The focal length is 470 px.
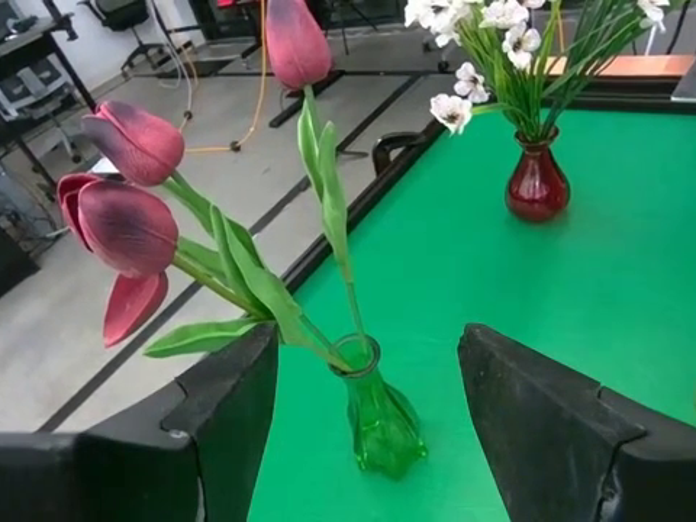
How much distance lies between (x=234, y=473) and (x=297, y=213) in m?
2.06

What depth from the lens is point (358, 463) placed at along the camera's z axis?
37.1cm

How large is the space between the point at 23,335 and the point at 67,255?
52.3cm

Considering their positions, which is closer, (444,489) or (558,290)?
(444,489)

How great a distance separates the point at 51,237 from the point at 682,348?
2.83 m

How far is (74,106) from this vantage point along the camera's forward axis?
3.20 metres

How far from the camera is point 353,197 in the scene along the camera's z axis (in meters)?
2.11

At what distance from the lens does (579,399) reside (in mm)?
69

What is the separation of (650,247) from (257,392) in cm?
50.7

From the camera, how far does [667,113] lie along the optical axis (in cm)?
63.9

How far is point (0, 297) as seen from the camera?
2.23 m

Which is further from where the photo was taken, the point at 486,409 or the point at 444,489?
the point at 444,489

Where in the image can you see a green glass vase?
(382, 422)

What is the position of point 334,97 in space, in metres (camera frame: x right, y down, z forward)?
(-0.092, -1.023, 2.951)

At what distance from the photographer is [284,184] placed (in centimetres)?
229.0

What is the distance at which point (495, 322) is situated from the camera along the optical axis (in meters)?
0.46

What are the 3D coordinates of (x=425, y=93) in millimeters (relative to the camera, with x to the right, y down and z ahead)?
(429, -940, 2673)

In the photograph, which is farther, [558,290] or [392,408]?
[558,290]
